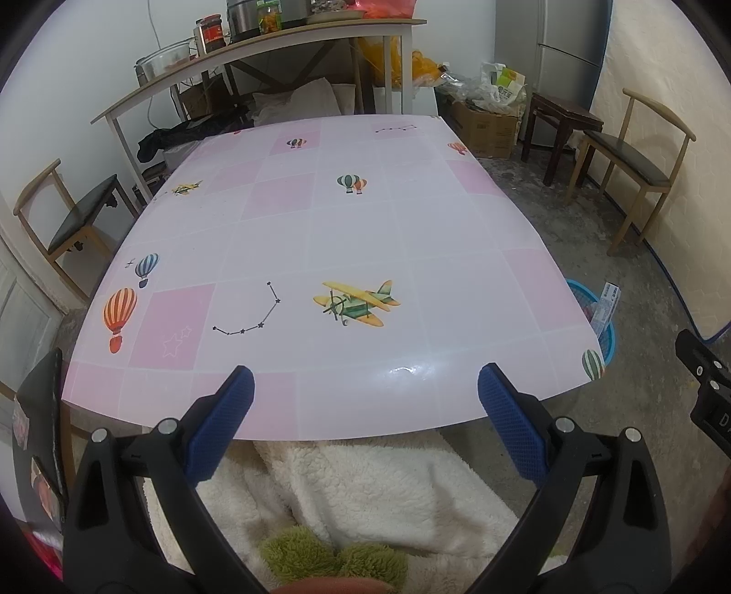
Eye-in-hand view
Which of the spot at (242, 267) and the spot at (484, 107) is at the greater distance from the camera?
spot at (484, 107)
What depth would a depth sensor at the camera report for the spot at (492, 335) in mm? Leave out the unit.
207
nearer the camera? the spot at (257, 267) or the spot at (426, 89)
spot at (257, 267)
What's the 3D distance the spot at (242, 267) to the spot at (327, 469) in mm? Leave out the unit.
208
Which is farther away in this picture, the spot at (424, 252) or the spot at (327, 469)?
spot at (424, 252)
